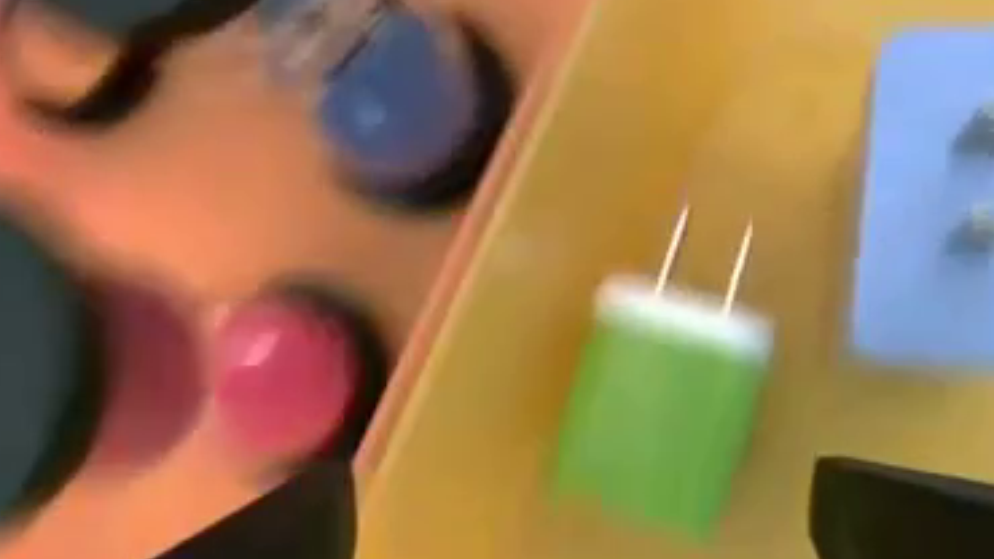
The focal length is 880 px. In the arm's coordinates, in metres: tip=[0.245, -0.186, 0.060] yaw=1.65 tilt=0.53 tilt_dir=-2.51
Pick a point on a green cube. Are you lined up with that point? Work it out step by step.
Green cube: pixel (664, 404)
Where the gripper would land: (645, 483)
Offset right in the picture: about 0.003 m
Offset up in the picture: about 0.013 m
Picture right, in the arm's axes = (cos(yaw), sin(yaw)) = (cos(1.65), sin(1.65)) = (-0.079, 0.997)
Picture up, in the arm's axes = (-sin(yaw), cos(yaw)) = (-0.997, -0.079)
Move = offset right * picture right + offset up * picture up = 0.003 * (-0.079, 0.997) + 0.013 * (-0.997, -0.079) = (-0.013, 0.002) m
Goal = tip + move = (0.245, -0.186) + (-0.013, 0.002) = (0.232, -0.184) m
Distance to move = sqrt((-0.013)^2 + 0.002^2) = 0.013 m
Lined up (within 0.02 m)? 0.013 < 0.02, so yes
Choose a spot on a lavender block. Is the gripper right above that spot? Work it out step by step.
Lavender block: pixel (976, 192)
Where the gripper would land: (645, 483)
Offset right in the picture: about 0.047 m
Offset up in the picture: about 0.039 m
Picture right, in the arm's axes = (cos(yaw), sin(yaw)) = (cos(1.65), sin(1.65)) = (-0.079, 0.997)
Picture up, in the arm's axes = (-sin(yaw), cos(yaw)) = (-0.997, -0.079)
Move = offset right * picture right + offset up * picture up = 0.047 * (-0.079, 0.997) + 0.039 * (-0.997, -0.079) = (-0.043, 0.044) m
Goal = tip + move = (0.245, -0.186) + (-0.043, 0.044) = (0.202, -0.142) m
Distance to move = sqrt((-0.043)^2 + 0.044^2) = 0.062 m
Lined up (within 0.02 m)? 0.062 >= 0.02, so no
